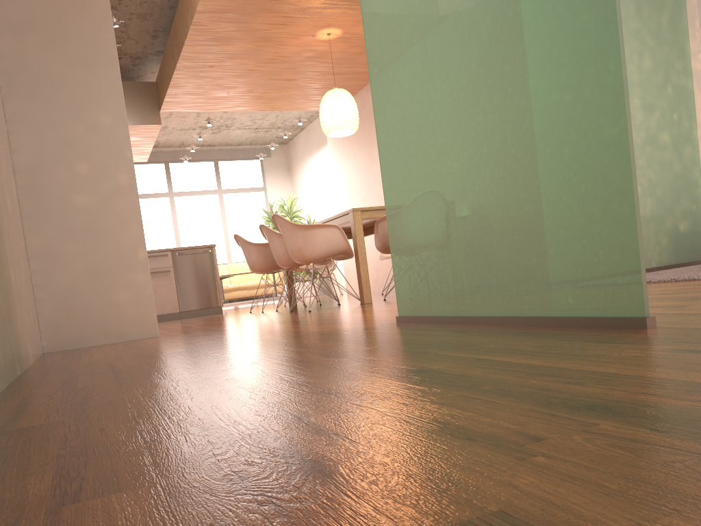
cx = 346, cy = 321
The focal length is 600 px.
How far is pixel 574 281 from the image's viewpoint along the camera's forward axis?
1717 mm

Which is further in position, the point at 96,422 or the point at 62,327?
the point at 62,327

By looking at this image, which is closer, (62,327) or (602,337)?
(602,337)

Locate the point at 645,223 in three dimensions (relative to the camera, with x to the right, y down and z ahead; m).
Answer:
(2.19, -0.72, 4.41)

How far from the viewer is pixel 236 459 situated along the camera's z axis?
783mm

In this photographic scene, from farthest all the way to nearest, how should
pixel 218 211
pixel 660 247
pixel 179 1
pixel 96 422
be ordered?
pixel 218 211
pixel 179 1
pixel 660 247
pixel 96 422

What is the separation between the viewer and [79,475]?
80 cm

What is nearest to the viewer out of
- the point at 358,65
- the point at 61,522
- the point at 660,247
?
the point at 61,522

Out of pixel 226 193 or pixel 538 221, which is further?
pixel 226 193

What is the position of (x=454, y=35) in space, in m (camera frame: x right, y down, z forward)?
(0.37, -0.97, 2.05)

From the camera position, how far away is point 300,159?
12.8 metres

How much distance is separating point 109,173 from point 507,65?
2.98m

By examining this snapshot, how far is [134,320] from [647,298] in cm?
336

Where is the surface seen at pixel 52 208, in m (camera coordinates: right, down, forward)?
(-1.88, -0.72, 3.86)

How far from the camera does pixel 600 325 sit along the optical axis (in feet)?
5.38

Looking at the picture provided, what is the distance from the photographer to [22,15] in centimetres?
379

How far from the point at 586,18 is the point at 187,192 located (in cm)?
1188

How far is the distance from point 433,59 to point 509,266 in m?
0.83

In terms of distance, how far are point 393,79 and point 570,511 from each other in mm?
2272

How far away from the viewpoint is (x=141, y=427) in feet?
3.54

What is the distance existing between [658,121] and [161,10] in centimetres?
519

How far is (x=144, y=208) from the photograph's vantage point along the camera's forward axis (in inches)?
483

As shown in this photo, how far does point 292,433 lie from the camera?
885mm
